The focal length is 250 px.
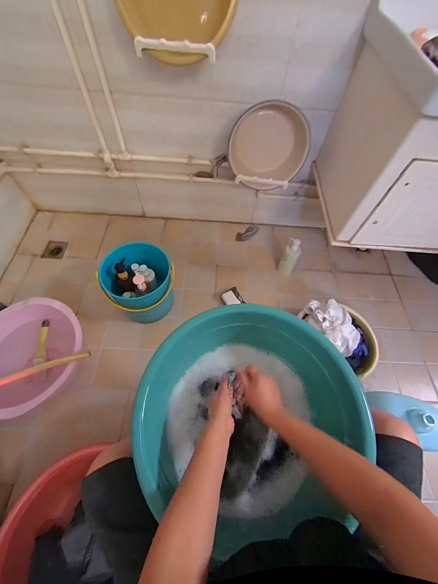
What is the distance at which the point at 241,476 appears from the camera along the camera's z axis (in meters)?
0.487

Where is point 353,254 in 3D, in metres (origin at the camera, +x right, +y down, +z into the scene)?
(0.719, -0.200, 1.318)

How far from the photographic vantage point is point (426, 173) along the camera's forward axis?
24.39 inches

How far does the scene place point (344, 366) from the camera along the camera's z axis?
1.619 ft

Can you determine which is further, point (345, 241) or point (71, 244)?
point (71, 244)

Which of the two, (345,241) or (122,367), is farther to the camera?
(122,367)

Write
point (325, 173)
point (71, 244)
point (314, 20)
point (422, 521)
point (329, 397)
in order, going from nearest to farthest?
point (422, 521) → point (329, 397) → point (314, 20) → point (325, 173) → point (71, 244)

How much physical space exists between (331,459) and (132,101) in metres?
1.196

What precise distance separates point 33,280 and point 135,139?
0.784 meters

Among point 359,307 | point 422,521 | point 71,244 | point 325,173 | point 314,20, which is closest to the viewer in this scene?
point 422,521

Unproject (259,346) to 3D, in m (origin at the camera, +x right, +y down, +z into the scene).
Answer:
(0.104, 0.142, 0.640)

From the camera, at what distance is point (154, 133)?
1.008 m

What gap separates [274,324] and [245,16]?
0.865m

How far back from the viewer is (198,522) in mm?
337

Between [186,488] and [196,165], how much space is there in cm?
112.8

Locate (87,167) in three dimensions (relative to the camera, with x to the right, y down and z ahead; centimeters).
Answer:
(-59.4, -56.2, 111.4)

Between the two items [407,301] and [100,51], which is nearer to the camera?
[100,51]

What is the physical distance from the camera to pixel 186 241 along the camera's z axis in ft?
4.234

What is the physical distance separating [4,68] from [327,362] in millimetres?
1398

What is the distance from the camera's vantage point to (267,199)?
4.127ft

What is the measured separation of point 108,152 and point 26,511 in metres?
1.233

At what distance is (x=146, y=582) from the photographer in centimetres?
28.3

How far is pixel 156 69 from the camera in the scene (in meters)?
0.809
